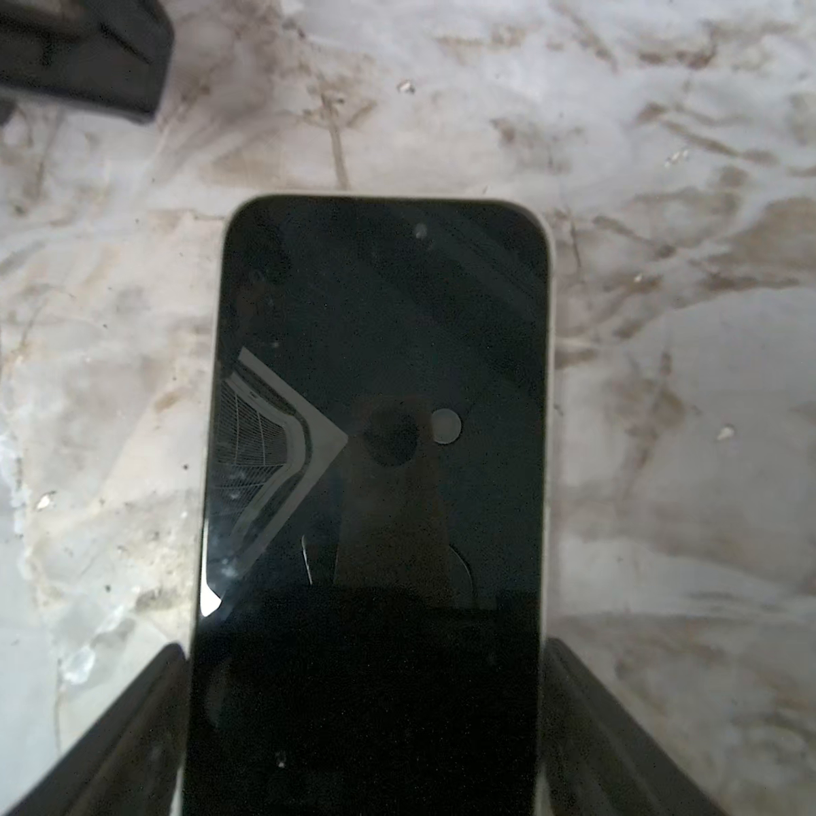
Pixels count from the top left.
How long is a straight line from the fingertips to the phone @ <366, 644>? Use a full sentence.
Measured at the fingertips, my distance to the phone @ <366, 644> is 4 mm.
